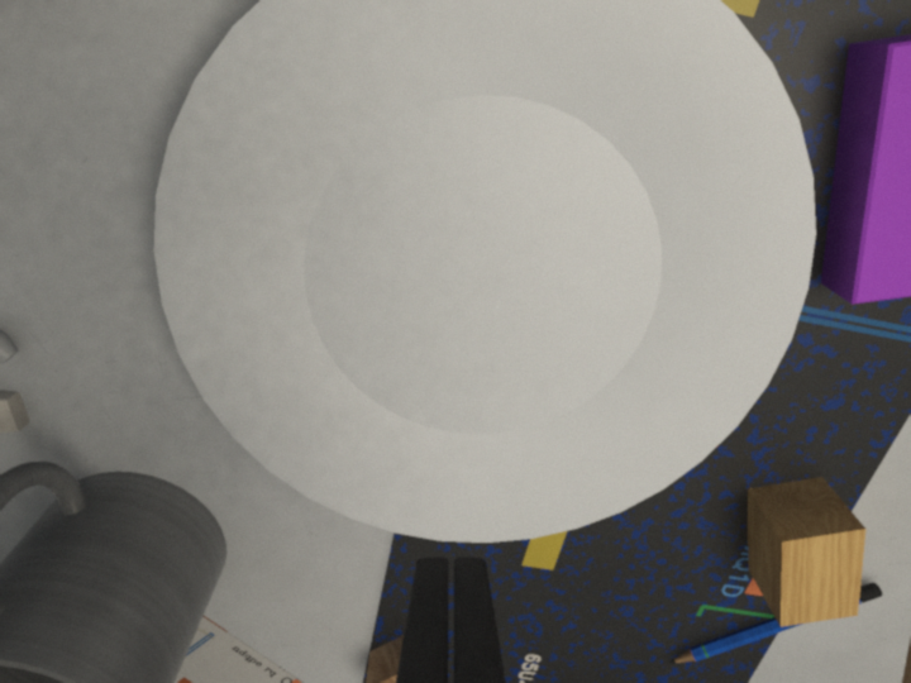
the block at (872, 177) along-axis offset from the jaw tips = 13 cm
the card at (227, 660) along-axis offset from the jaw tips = 15 cm
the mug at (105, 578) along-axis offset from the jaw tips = 9 cm
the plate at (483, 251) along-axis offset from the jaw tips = 15 cm
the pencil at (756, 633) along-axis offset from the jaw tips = 15 cm
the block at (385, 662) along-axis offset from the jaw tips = 14 cm
